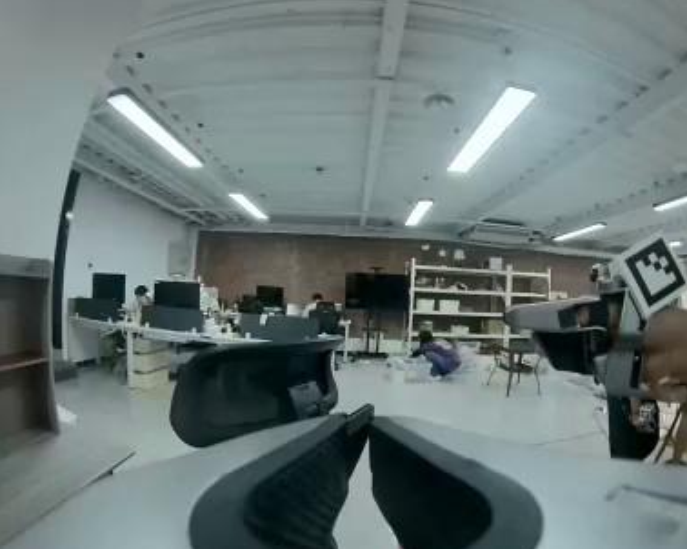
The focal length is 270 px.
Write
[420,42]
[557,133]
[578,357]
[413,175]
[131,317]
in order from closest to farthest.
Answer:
[578,357], [420,42], [557,133], [131,317], [413,175]

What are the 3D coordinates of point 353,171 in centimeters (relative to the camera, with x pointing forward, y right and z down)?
(365.9, 13.3, -141.3)

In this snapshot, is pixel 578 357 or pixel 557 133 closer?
pixel 578 357

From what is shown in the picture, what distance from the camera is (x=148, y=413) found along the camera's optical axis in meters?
2.271

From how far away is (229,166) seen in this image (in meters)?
3.612

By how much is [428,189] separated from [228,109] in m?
2.964

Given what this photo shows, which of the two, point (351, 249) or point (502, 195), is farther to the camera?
point (351, 249)

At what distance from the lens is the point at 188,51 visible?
5.245ft

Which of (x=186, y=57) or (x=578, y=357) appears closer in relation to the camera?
(x=578, y=357)

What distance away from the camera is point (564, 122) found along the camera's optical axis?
205.0 centimetres

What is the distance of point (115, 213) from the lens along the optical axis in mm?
3769

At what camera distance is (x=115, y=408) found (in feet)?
7.269

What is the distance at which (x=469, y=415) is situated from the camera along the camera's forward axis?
2.641 m

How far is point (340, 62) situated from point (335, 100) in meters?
0.492

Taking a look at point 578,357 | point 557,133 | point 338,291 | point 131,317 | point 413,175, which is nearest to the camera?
point 578,357

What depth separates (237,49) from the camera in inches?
64.66

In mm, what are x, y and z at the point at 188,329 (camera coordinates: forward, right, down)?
(2816, -1734, 610)

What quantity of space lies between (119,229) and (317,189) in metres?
3.411

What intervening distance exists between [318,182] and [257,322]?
2.369 m

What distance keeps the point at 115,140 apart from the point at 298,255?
353.4 cm

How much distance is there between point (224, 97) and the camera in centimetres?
220.1

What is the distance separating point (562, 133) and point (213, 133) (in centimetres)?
377.3

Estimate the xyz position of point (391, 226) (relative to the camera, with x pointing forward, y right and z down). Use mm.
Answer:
(5222, 926, -934)
